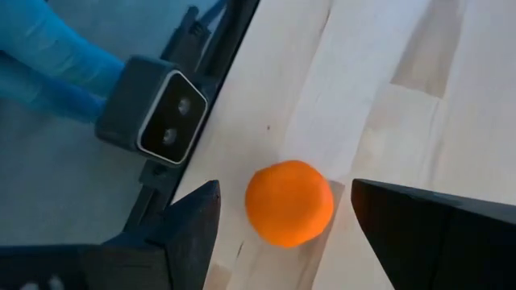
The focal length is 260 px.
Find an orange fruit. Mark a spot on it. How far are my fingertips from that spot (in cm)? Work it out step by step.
Where the fingertips would meet: pixel (288, 190), depth: about 10.9 cm
Orange fruit: pixel (289, 196), depth: about 12.3 cm
Forward = object depth - fingertip depth = 12.3 - 10.9 = 1.4 cm
Right of the fingertips: about 0.2 cm
Down from the fingertips: about 0.6 cm
Straight-line distance = sqrt(forward^2 + right^2 + down^2) = sqrt(1.4^2 + 0.2^2 + 0.6^2) = 1.5 cm
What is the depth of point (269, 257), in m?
0.147
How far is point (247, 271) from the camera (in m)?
0.146
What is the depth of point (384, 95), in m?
0.161
